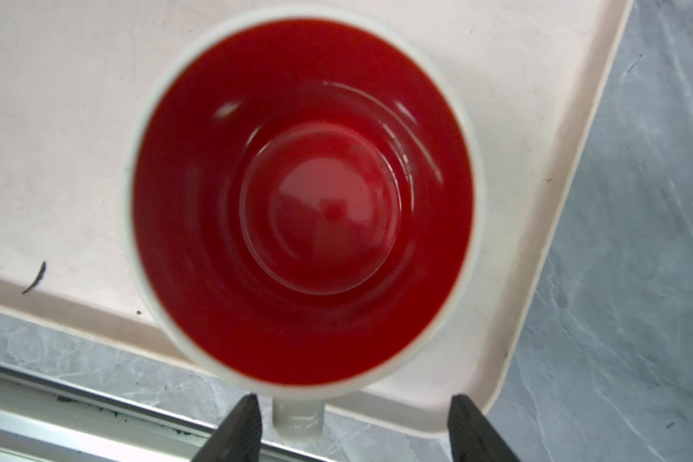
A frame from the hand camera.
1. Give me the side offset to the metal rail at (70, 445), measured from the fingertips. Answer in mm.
143mm to the left
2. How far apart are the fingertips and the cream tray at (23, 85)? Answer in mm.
194mm
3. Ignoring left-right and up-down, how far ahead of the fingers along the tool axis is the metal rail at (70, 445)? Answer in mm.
30mm
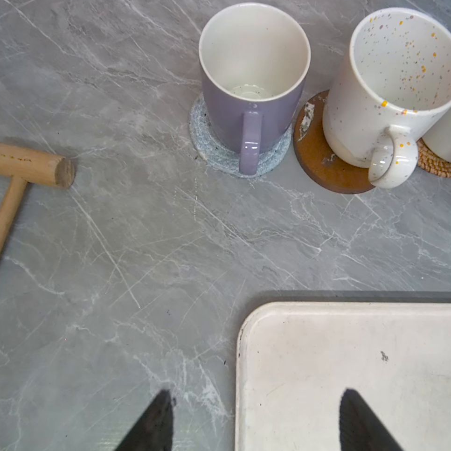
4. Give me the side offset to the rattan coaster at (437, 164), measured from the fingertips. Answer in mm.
185mm to the right
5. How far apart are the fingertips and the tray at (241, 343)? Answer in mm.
172mm
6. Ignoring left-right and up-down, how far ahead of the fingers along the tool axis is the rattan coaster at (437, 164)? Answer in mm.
257mm
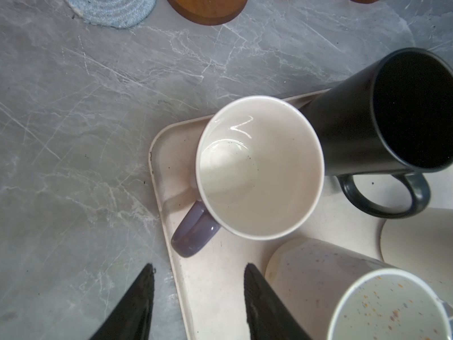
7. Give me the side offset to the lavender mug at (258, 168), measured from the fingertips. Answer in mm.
63mm to the right
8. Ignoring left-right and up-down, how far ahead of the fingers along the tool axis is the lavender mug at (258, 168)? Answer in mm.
122mm
